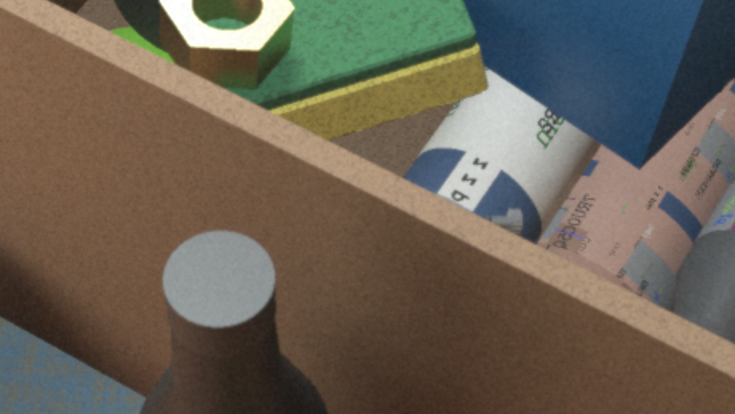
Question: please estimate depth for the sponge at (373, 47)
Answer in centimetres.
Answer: 67.2 centimetres

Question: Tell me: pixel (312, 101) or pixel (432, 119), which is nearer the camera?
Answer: pixel (312, 101)

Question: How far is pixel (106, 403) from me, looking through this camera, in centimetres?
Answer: 77.5 centimetres

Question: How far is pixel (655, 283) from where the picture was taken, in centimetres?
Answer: 73.0 centimetres

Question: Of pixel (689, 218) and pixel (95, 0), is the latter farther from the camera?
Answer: yes

